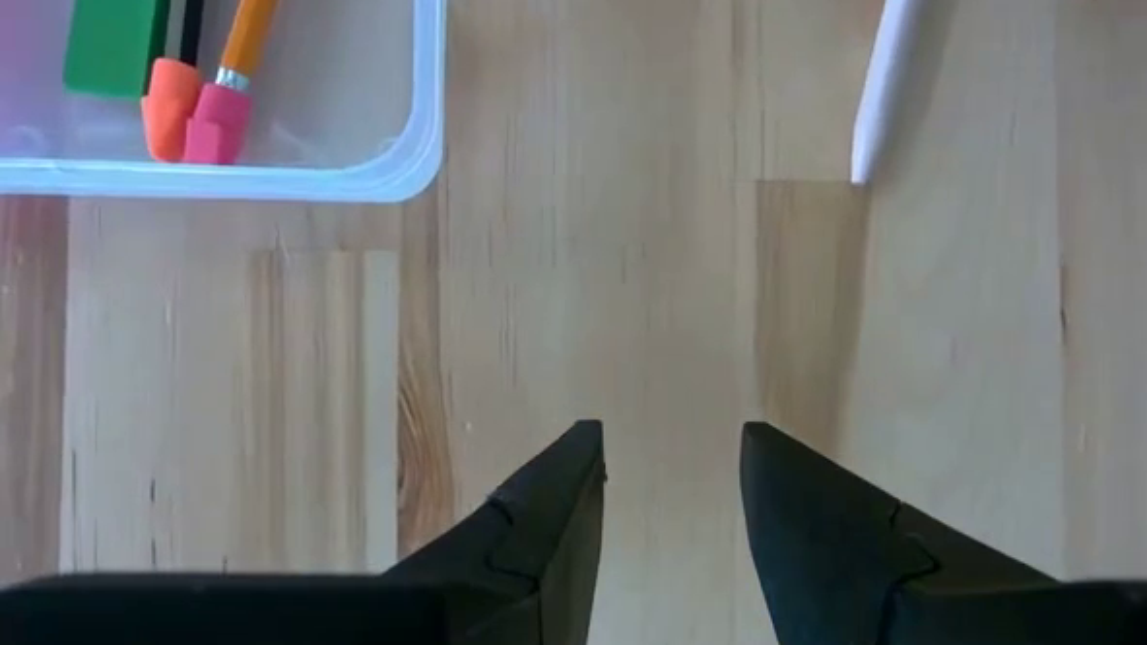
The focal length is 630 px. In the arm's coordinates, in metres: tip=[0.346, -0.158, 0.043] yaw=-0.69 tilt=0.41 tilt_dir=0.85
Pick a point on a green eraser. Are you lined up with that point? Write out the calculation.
Green eraser: at (119, 28)
Going straight down, the gripper lands at: (662, 430)
Offset right in the picture ≈ -0.136 m
Offset up in the picture ≈ 0.102 m
Picture right, in the arm's axes = (cos(yaw), sin(yaw)) = (cos(-0.69), sin(-0.69)) = (0.771, -0.637)
Picture up, in the arm's axes = (-sin(yaw), cos(yaw)) = (0.637, 0.771)
Move = offset right × picture right + offset up × picture up = -0.136 × (0.771, -0.637) + 0.102 × (0.637, 0.771) = (-0.040, 0.165) m
New position = tip + move = (0.346, -0.158) + (-0.040, 0.165) = (0.306, 0.007) m
Distance to move = √((-0.040)² + 0.165²) = 0.170 m
Lined up (within 0.02 m)? 0.170 ≥ 0.02, so no
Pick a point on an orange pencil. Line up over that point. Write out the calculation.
Orange pencil: at (222, 115)
Going straight down, the gripper lands at: (662, 430)
Offset right in the picture ≈ -0.110 m
Offset up in the picture ≈ 0.080 m
Picture right, in the arm's axes = (cos(yaw), sin(yaw)) = (cos(-0.69), sin(-0.69)) = (0.771, -0.637)
Picture up, in the arm's axes = (-sin(yaw), cos(yaw)) = (0.637, 0.771)
Move = offset right × picture right + offset up × picture up = -0.110 × (0.771, -0.637) + 0.080 × (0.637, 0.771) = (-0.034, 0.132) m
New position = tip + move = (0.346, -0.158) + (-0.034, 0.132) = (0.312, -0.026) m
Distance to move = √((-0.034)² + 0.132²) = 0.136 m
Lined up before the move (within 0.02 m)? 0.136 ≥ 0.02, so no
